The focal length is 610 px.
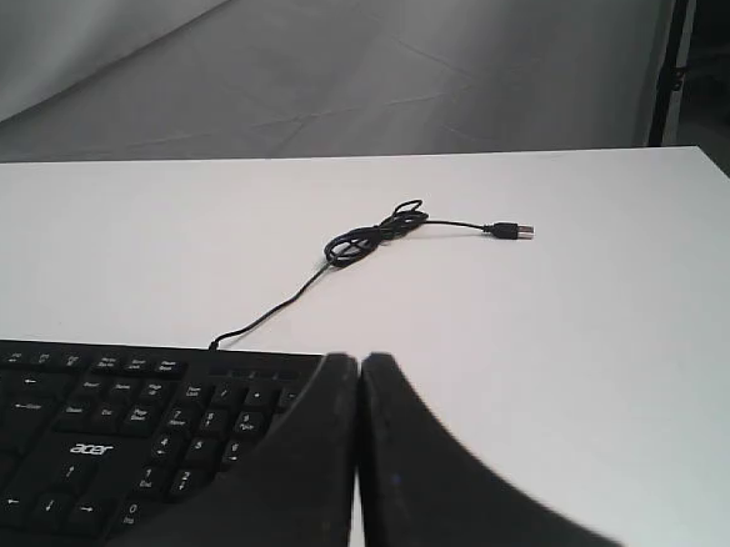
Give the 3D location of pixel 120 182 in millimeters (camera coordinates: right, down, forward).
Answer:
(-260, -96, 649)

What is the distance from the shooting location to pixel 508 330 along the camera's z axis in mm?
417

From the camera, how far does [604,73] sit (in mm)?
1044

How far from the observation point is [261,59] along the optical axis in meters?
1.09

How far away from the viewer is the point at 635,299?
1.438 ft

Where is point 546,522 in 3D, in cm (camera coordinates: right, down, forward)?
(1.8, 2.5, 6.3)

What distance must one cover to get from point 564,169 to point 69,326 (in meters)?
0.47

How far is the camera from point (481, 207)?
560mm

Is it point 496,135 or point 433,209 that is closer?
point 433,209

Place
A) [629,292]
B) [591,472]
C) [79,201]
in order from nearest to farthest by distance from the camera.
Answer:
[591,472], [629,292], [79,201]

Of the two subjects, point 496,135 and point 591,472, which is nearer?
point 591,472

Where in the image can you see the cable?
(364, 241)

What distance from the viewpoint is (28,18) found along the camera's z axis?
102.7 centimetres

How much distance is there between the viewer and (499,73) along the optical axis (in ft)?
3.48

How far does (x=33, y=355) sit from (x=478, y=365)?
0.28m

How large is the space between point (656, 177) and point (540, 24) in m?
0.53

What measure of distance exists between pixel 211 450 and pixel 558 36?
0.94 meters

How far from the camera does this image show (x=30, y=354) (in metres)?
0.39

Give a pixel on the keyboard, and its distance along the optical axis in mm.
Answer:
(88, 452), 324 mm
